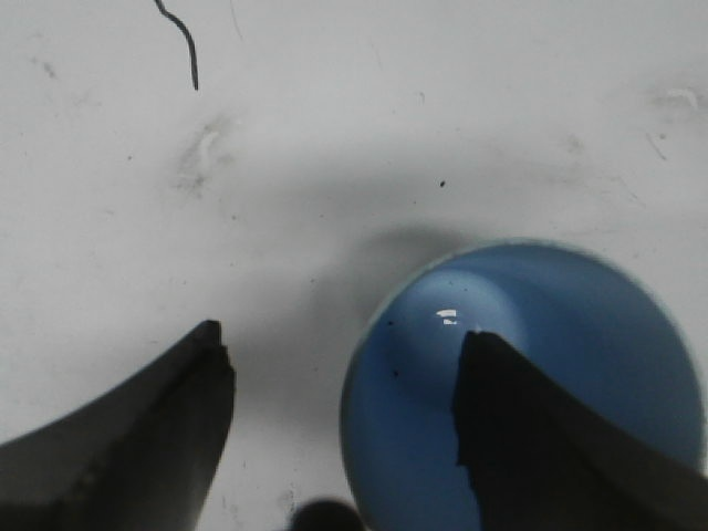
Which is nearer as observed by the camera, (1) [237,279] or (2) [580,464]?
(2) [580,464]

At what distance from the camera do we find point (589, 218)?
195 millimetres

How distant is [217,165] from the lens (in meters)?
0.193

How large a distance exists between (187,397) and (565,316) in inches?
5.69

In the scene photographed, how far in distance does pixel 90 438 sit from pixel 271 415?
0.126m

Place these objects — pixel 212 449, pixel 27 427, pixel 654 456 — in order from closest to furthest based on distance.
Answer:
pixel 654 456, pixel 212 449, pixel 27 427

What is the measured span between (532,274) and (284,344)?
9.1cm

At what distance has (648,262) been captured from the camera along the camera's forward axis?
7.70 inches

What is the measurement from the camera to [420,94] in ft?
0.641

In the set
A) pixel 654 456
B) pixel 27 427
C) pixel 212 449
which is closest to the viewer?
pixel 654 456

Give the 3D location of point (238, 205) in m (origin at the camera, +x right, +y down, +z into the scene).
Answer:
(-0.041, -0.013, 0.193)

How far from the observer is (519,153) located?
195mm

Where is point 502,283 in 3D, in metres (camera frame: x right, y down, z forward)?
(0.052, 0.015, 0.193)

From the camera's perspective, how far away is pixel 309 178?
0.636ft

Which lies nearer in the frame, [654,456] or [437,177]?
[654,456]

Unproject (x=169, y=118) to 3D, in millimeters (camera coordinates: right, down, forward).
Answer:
(-66, -43, 193)

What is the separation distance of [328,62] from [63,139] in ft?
0.319

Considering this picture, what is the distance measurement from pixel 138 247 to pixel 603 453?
16.4 centimetres

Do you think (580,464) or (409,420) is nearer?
(580,464)

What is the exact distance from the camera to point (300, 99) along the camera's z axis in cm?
19.4

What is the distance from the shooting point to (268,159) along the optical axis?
19.4 cm

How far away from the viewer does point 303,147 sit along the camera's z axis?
0.194 m

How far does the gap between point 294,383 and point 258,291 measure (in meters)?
0.035
